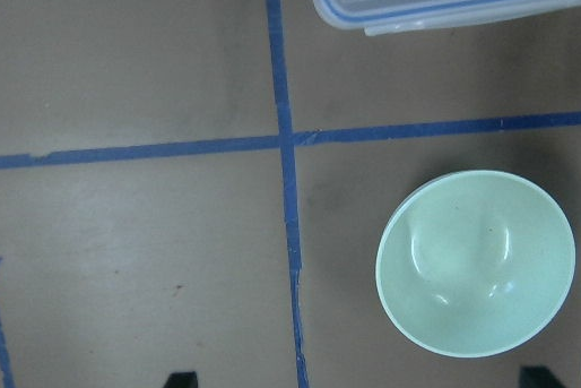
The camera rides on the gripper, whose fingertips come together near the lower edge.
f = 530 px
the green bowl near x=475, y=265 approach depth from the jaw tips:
24 centimeters.
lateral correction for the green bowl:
Right.
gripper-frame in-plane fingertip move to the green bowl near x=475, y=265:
Right by 11 centimeters, then down by 3 centimeters.
